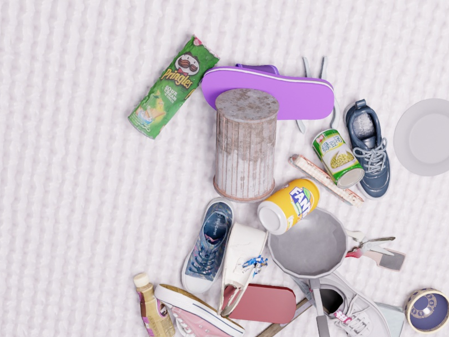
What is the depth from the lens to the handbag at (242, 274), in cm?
108.7
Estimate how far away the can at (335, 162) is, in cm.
109.5
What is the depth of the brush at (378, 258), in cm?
123.1
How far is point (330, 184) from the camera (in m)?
1.113
